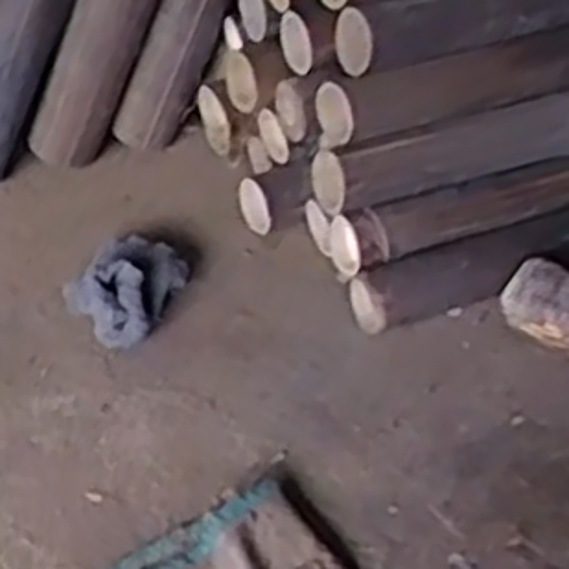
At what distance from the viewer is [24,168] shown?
1.176m

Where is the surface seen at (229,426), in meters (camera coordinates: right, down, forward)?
(-0.045, 0.115, 0.957)

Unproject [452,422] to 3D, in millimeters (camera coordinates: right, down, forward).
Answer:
(131, 110, 962)

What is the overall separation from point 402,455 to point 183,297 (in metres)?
0.259

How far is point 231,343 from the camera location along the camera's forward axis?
1026 mm

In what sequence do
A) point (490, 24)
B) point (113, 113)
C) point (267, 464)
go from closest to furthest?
point (267, 464) → point (490, 24) → point (113, 113)

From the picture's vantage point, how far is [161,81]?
1.164 meters

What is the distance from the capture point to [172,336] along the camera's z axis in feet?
3.382

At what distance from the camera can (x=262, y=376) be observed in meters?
0.997

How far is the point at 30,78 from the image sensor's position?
111.6cm

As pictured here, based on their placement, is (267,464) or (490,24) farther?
(490,24)

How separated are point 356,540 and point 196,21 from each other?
1.726 ft

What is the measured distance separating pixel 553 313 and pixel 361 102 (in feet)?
0.758

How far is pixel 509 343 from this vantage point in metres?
1.024

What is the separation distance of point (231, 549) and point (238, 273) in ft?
1.030

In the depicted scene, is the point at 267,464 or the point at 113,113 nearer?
the point at 267,464

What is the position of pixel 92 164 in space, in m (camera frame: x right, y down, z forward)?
(-0.195, -0.122, 1.187)

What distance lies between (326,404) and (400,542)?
0.143 meters

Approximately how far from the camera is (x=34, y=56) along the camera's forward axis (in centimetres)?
110.3

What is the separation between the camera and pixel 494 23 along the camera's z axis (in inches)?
40.96

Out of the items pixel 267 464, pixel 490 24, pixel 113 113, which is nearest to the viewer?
pixel 267 464

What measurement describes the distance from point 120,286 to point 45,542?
0.238 meters
